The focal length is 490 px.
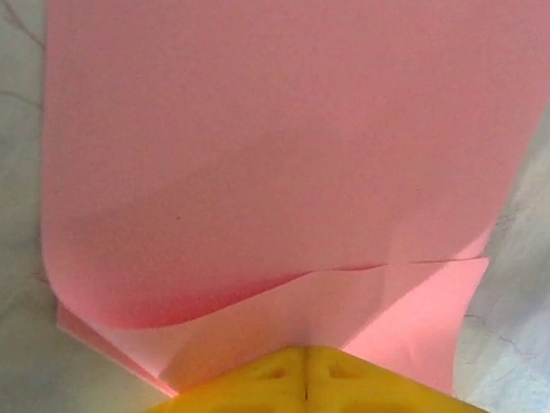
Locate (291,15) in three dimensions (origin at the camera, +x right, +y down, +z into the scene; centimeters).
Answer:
(0.2, -2.4, 6.1)

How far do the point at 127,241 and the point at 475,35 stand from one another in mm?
67

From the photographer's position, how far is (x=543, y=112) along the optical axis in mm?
113

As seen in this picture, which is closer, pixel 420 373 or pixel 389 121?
pixel 389 121

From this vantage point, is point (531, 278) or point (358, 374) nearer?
point (358, 374)

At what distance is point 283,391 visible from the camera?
0.074 metres

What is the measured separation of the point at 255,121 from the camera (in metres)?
0.065

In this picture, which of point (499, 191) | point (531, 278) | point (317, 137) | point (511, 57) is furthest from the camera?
point (531, 278)

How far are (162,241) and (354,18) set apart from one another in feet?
0.131

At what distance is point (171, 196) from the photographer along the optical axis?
6.3cm

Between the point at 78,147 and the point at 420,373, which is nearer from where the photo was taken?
the point at 78,147

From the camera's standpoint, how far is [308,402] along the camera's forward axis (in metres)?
0.070

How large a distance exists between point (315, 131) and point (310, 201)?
0.012 metres

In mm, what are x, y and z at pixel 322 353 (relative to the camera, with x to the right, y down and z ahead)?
(8, 25, 86)

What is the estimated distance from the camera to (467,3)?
7.9 cm

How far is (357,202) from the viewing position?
0.279 ft

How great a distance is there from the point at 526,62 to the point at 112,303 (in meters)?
0.091

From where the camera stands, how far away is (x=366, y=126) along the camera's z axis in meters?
0.078

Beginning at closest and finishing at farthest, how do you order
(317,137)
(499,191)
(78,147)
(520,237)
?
1. (78,147)
2. (317,137)
3. (499,191)
4. (520,237)

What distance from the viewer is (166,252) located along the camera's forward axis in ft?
0.216

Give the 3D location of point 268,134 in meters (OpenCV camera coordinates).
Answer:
(-0.001, -0.010, 0.067)

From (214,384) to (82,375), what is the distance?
0.019 metres

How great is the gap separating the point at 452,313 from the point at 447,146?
0.051 m
